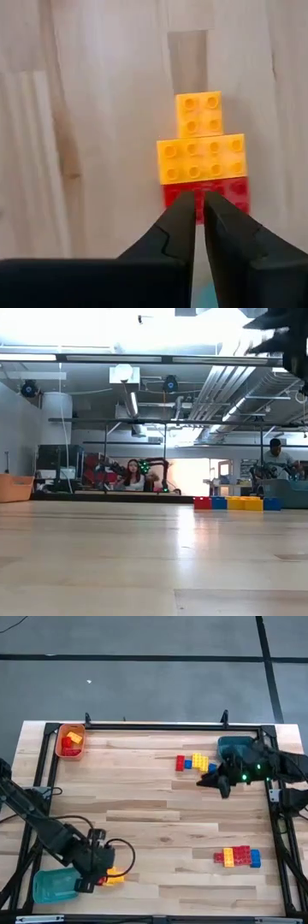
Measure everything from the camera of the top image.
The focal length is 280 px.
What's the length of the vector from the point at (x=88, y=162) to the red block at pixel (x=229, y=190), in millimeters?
Approx. 109 mm.
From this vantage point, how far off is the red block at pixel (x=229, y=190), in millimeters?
Approx. 199 mm.
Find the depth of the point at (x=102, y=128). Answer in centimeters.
Approx. 21.7 cm.
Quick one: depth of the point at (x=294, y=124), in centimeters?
Approx. 22.0 cm.
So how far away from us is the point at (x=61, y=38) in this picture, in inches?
Approx. 8.4 in.
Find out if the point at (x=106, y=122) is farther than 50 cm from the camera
No.
